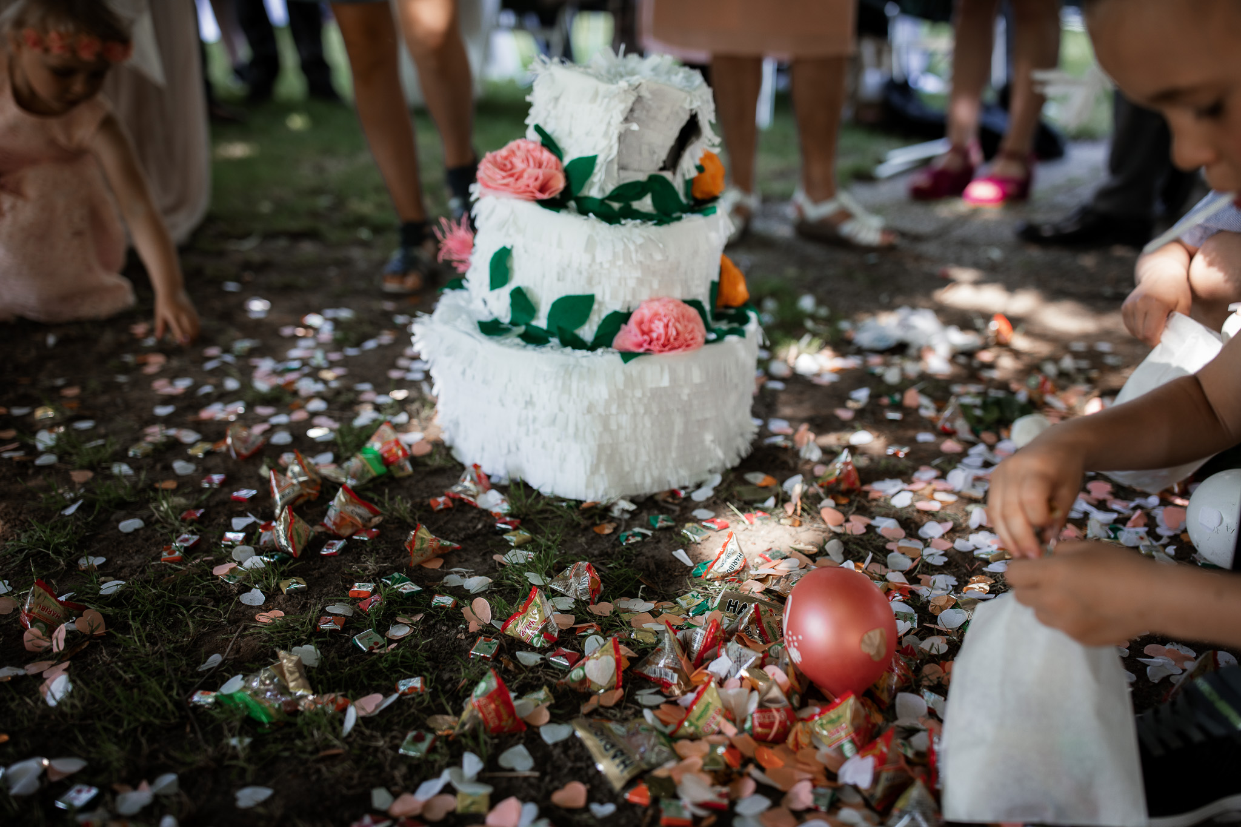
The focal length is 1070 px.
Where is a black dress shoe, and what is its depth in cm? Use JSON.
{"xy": [1087, 229], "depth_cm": 201.6}
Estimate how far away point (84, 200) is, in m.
1.563
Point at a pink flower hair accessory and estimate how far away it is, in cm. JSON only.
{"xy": [79, 46], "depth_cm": 133.9}
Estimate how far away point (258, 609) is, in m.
0.971
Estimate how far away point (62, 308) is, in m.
1.546
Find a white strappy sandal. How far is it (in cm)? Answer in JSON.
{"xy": [845, 229], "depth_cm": 200.4}
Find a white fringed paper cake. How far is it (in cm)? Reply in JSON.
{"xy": [592, 288], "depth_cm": 108.1}
